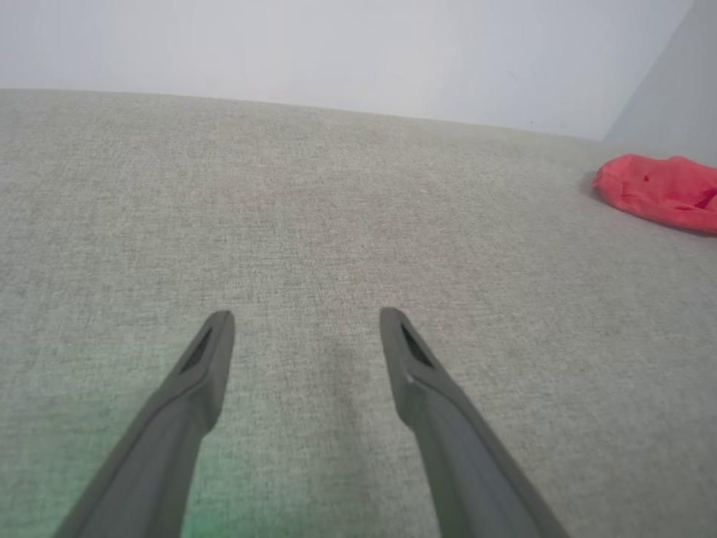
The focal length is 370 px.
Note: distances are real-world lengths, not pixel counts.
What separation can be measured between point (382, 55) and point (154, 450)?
0.563m

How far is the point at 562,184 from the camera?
0.291 meters

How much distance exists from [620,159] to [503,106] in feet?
1.251

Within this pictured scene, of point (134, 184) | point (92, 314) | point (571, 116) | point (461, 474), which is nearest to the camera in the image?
point (461, 474)

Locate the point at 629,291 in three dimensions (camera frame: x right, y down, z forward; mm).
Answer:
(145, 12, 208)

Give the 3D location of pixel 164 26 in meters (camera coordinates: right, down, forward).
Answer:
(-0.229, -0.290, 0.413)

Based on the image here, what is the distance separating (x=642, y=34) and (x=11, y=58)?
88.5cm

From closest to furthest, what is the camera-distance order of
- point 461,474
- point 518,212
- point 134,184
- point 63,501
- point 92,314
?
1. point 461,474
2. point 63,501
3. point 92,314
4. point 134,184
5. point 518,212

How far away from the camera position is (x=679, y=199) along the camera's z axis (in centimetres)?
27.5

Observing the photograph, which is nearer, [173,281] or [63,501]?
[63,501]

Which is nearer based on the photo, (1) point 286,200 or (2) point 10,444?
(2) point 10,444

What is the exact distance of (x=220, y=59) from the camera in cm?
45.4

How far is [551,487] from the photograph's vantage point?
12.4cm

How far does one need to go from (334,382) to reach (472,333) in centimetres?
6.6

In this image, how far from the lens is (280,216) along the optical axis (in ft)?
0.616

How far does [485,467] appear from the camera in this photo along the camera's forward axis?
63 mm

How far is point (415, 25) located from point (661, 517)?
1.818ft

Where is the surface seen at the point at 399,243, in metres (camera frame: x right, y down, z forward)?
(0.021, -0.013, 0.191)

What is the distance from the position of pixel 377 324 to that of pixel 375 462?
0.054m

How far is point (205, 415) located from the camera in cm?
7.8

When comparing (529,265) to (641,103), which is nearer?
(529,265)

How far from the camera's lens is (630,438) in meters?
0.145

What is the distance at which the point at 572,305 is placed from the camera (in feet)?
0.617
